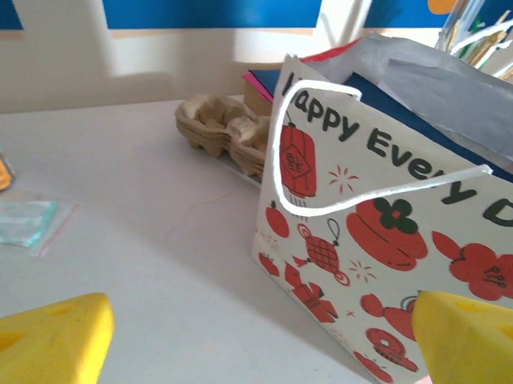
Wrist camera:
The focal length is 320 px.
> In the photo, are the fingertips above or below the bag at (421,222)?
below
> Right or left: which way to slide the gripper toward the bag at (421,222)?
right
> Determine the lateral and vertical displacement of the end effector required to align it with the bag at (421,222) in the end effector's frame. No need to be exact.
right: 4 in, down: 1 in
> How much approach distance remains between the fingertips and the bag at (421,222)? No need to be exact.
4 in
